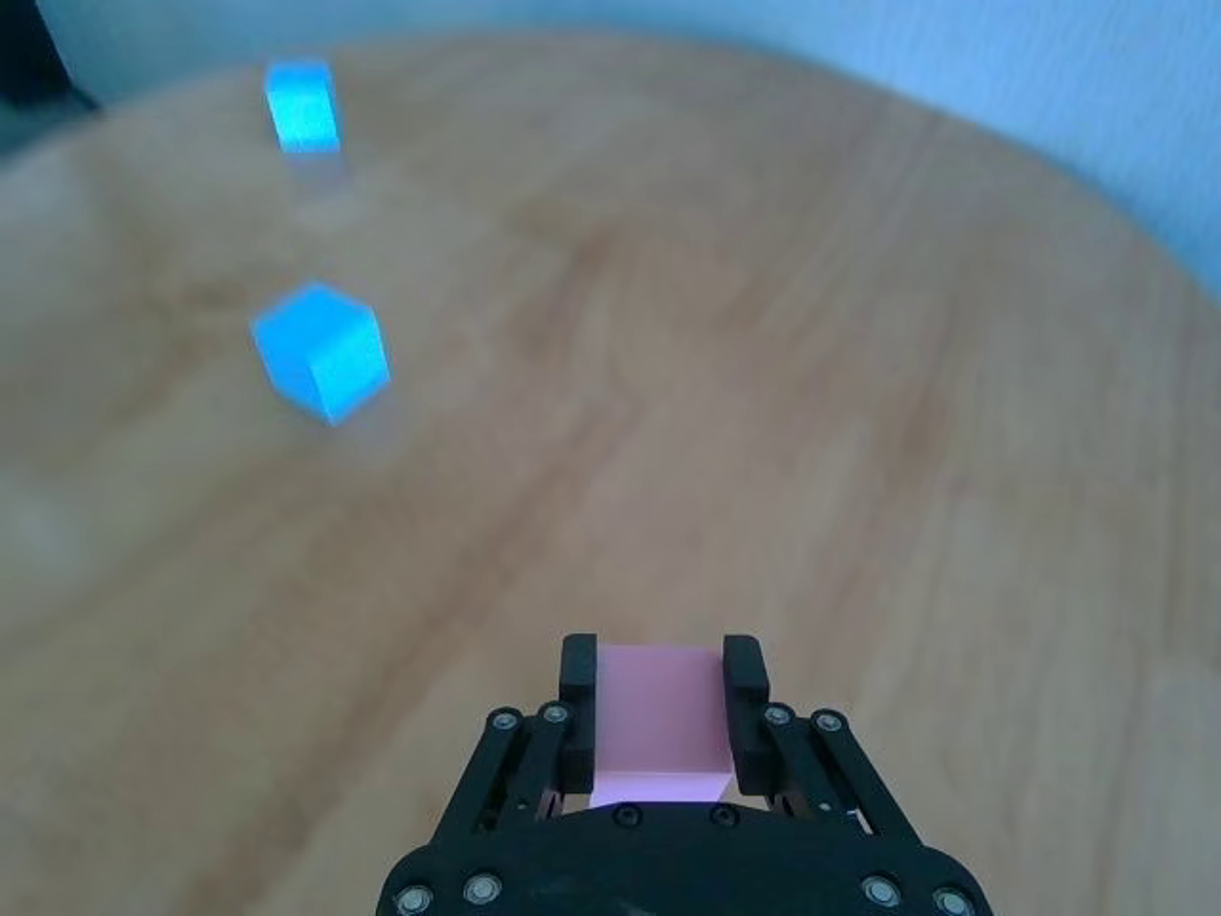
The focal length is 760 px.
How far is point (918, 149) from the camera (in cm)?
43.3
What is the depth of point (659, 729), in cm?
16.4
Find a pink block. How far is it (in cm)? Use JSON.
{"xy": [662, 739], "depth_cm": 16.2}
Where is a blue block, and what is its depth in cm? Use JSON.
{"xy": [319, 348], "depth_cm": 25.2}
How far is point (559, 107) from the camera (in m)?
0.445
